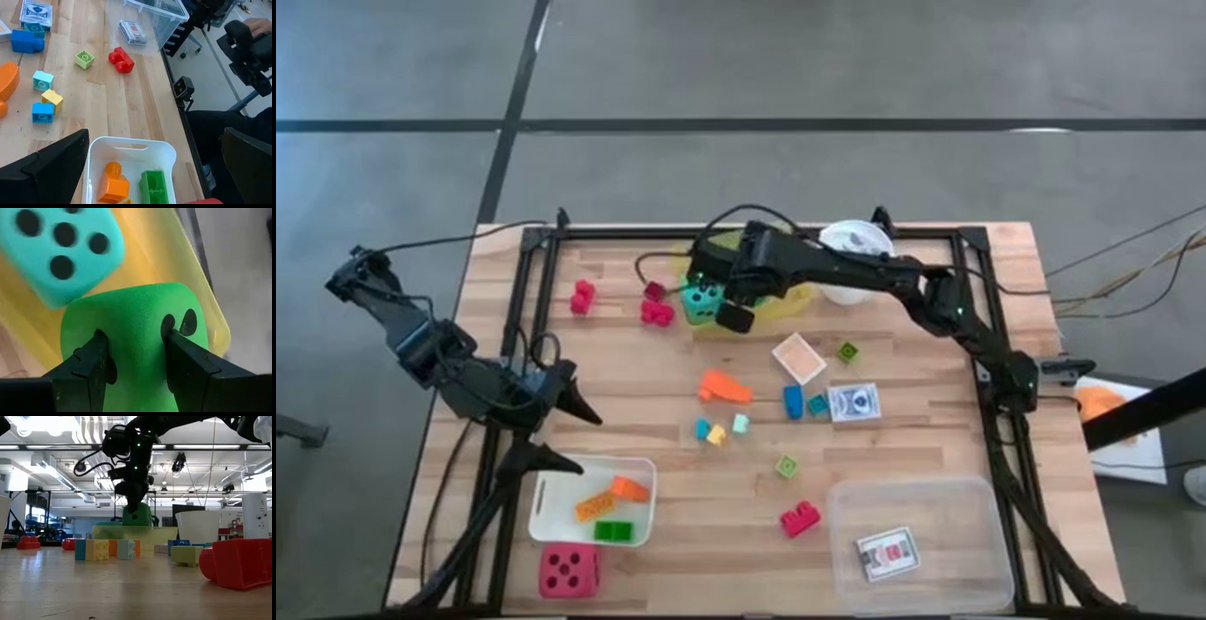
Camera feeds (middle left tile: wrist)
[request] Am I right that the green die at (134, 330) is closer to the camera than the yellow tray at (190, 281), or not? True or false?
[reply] True.
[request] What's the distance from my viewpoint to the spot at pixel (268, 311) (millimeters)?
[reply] Roughly 2143 millimeters.
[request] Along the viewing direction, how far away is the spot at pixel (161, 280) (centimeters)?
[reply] Roughly 26.7 centimeters.
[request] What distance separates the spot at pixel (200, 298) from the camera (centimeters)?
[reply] Roughly 23.8 centimeters.
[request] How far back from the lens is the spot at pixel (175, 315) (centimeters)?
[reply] Roughly 10.4 centimeters.
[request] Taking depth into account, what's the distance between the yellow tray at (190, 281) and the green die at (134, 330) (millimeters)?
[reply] Roughly 170 millimeters.
